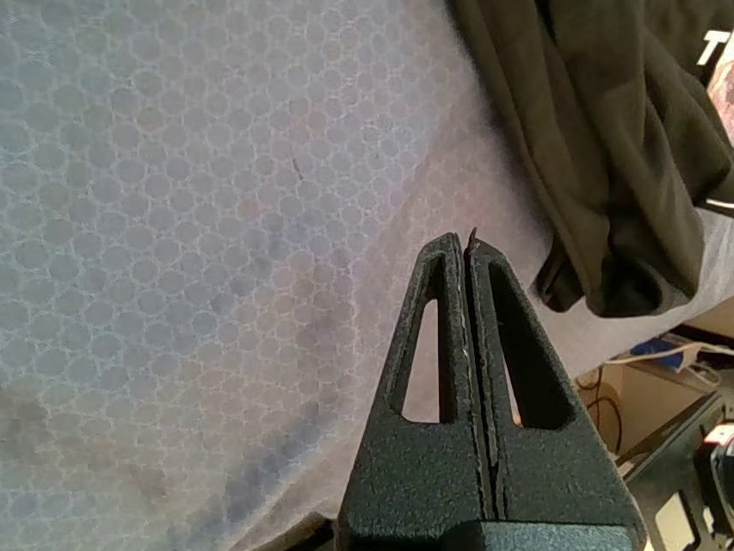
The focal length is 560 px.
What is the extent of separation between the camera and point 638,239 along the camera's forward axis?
26.5cm

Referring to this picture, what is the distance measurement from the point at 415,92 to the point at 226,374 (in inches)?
4.70

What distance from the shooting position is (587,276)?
271mm

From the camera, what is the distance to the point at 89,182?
0.486 ft

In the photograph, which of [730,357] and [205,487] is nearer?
[205,487]

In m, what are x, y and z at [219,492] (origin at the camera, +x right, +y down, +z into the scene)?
(-0.050, 0.074, 0.197)

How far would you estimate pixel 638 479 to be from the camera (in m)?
0.482

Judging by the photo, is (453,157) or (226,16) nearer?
(226,16)

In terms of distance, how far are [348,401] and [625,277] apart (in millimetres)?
157

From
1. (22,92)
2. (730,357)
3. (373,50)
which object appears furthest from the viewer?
(730,357)

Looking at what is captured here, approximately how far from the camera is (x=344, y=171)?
0.637ft

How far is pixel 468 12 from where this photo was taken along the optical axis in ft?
0.670

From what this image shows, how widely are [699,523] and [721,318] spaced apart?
850 mm

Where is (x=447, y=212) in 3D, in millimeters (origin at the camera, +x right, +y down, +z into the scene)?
(34, -26, 230)

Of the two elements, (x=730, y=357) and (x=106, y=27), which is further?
(x=730, y=357)

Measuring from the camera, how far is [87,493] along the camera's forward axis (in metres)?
0.170

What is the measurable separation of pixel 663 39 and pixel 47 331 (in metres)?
0.279

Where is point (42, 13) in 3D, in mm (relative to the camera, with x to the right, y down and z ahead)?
(-75, -61, 134)

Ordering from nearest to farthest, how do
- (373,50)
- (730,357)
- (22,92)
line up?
(22,92) → (373,50) → (730,357)

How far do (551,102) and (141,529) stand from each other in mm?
221

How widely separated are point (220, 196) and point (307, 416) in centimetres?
8.6

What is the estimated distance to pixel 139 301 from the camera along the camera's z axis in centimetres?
16.2

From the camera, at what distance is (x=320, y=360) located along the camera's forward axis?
0.203 m
